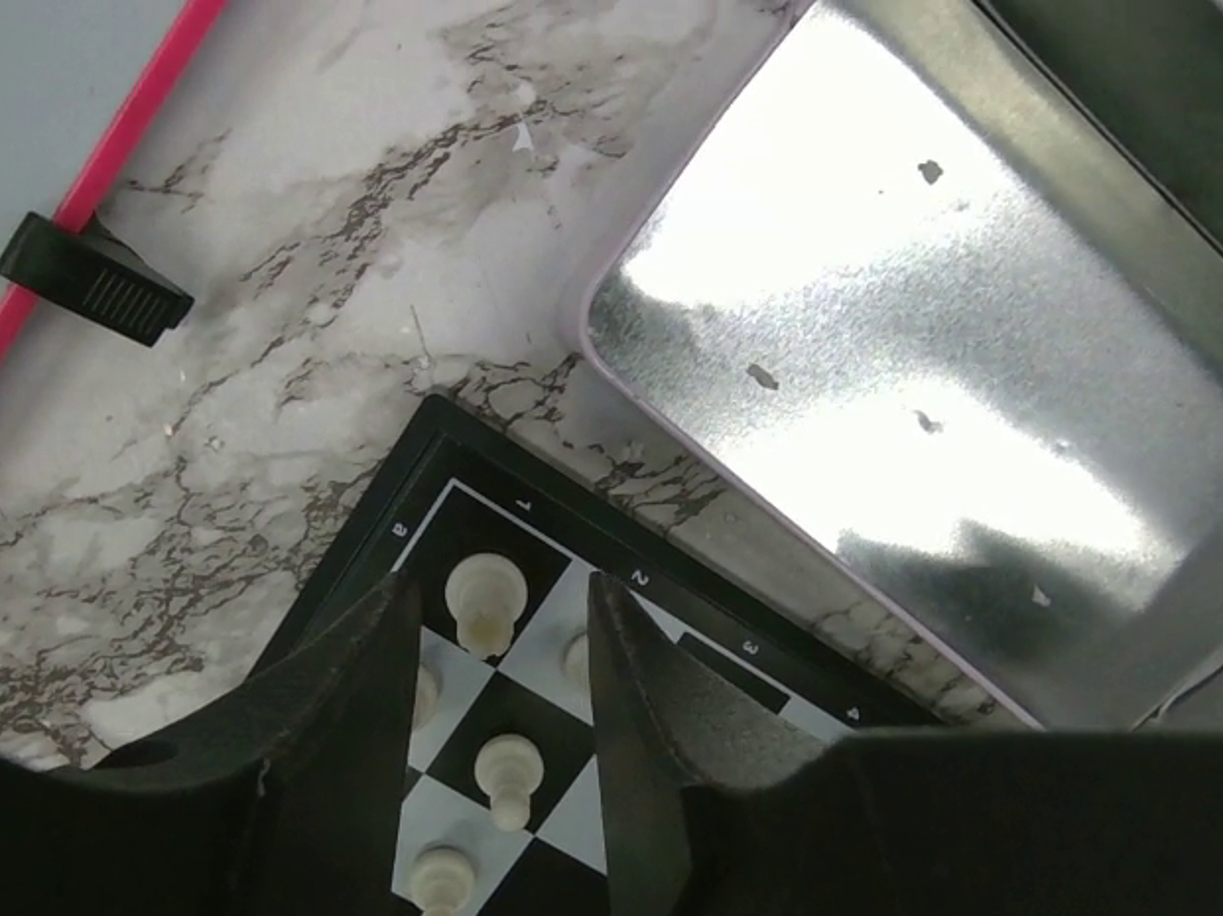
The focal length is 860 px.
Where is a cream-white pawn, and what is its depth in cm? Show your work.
Pixel: (509, 769)
Edges: (485, 792), (545, 767)
Apparent span = sqrt((545 - 485)**2 + (792 - 767)**2) = 65 px
Physical span ~ 1.5 cm
Depth = focal length * physical span / apparent span = 860 * 1.5 / 65 = 19.8 cm
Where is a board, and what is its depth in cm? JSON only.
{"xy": [463, 497], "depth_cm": 18.9}
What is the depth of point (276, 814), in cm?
6.5
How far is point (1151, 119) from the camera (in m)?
0.18
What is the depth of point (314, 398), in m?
0.20
